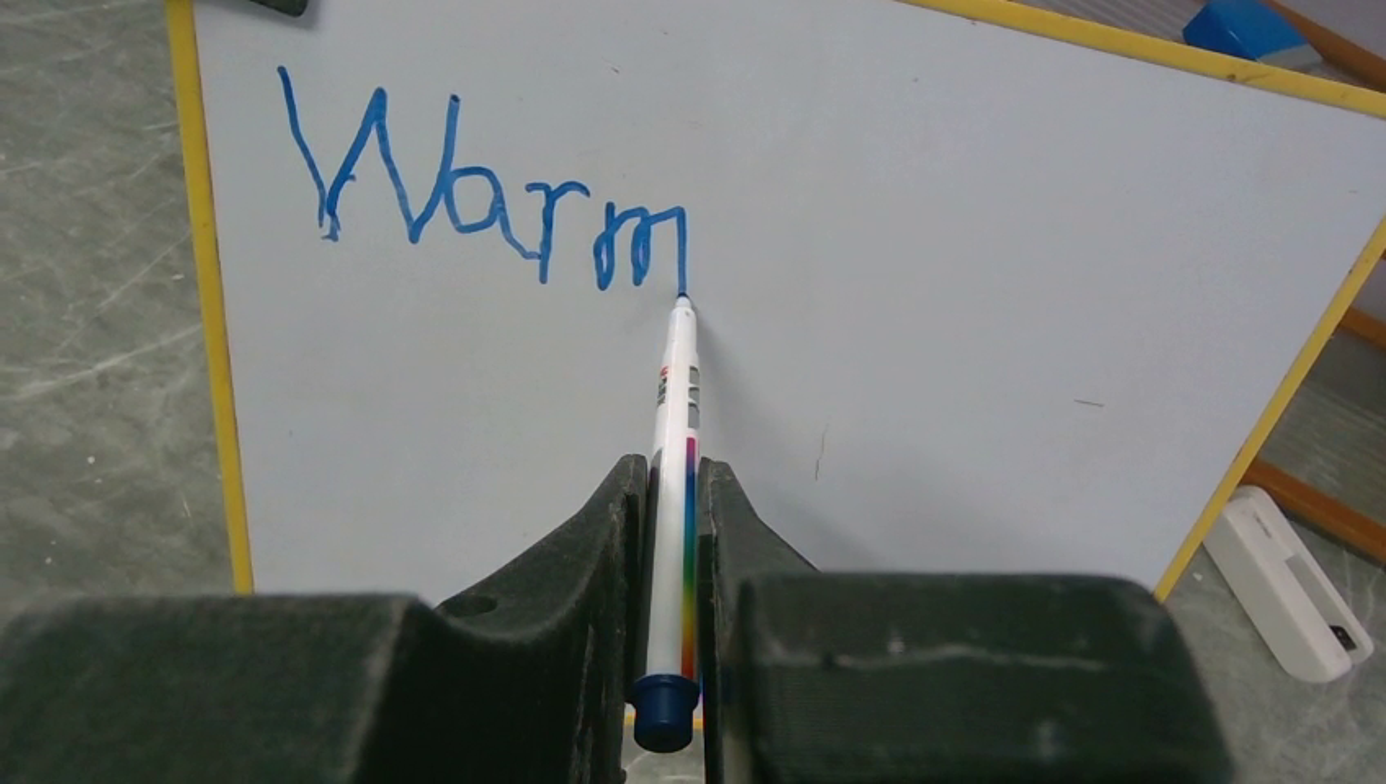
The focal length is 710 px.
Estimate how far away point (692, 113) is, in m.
0.19
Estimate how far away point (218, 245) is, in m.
0.20
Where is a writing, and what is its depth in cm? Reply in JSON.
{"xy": [638, 216], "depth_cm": 20.0}
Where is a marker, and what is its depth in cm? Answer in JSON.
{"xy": [666, 686], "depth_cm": 9.9}
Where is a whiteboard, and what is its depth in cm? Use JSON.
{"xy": [1022, 237], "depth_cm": 20.8}
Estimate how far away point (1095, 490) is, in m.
0.25
